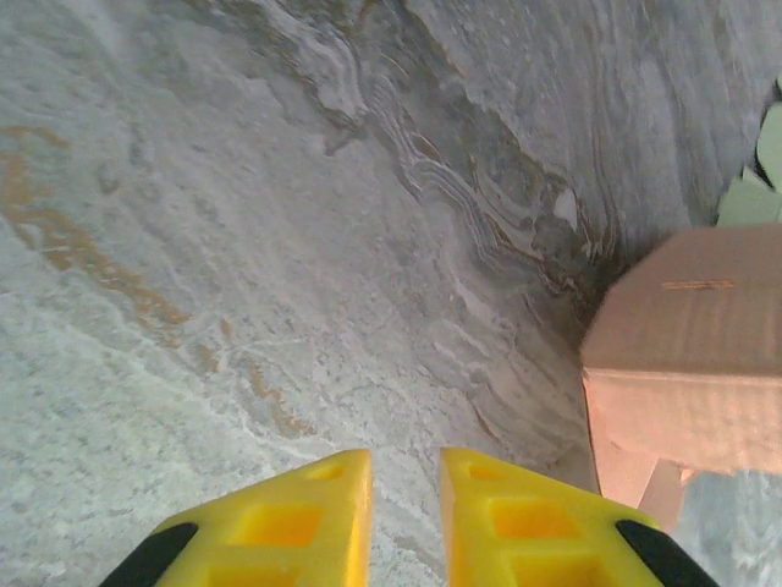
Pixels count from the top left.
Q: Is the box at column 682, row 349 left or right of the robot hand?
A: Right.
Q: How much further along its pointing direction must the tool tip go to reach the level of the box at column 682, row 349?
A: Around 8.9 cm.
